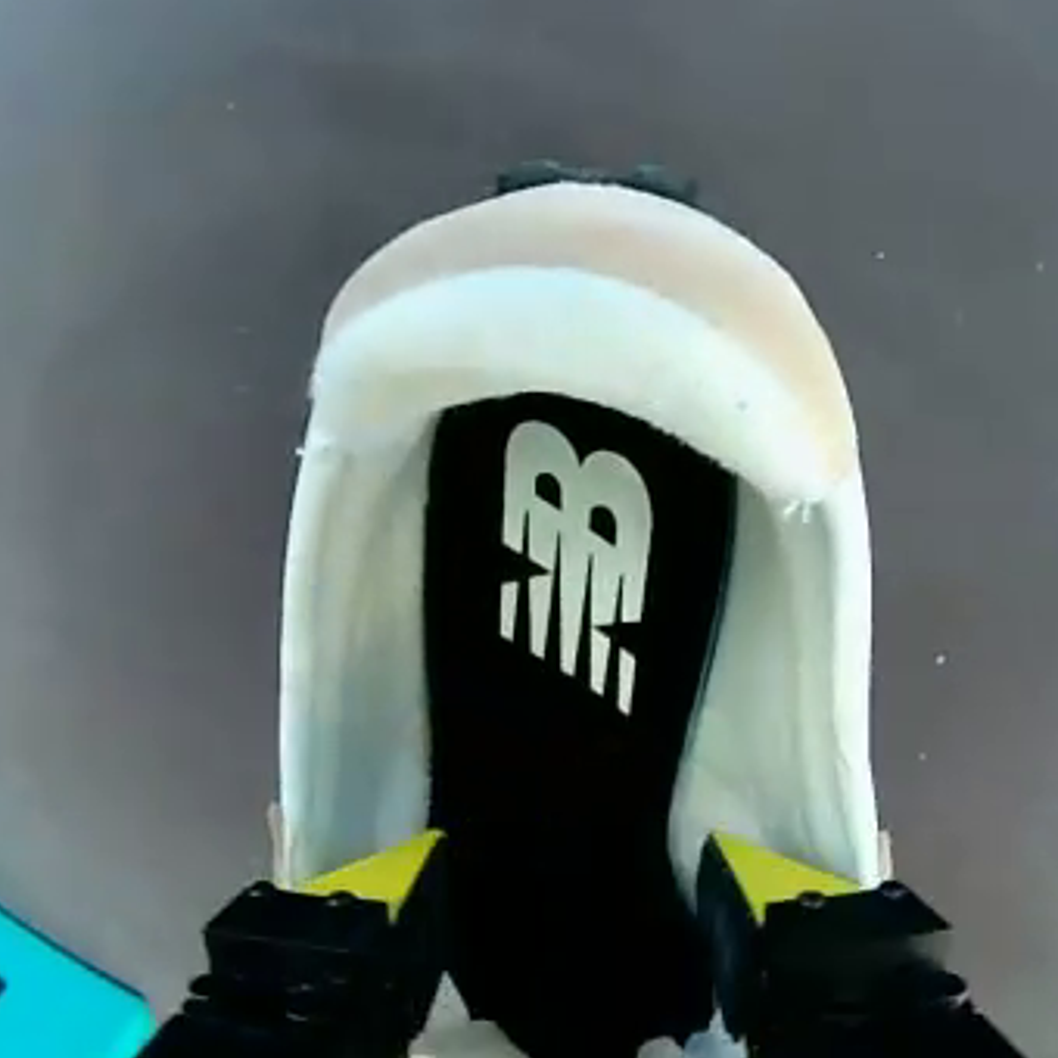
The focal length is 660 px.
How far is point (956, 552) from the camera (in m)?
0.16
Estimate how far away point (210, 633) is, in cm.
18.2
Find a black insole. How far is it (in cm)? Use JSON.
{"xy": [571, 729], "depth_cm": 13.7}
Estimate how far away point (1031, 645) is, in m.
0.17
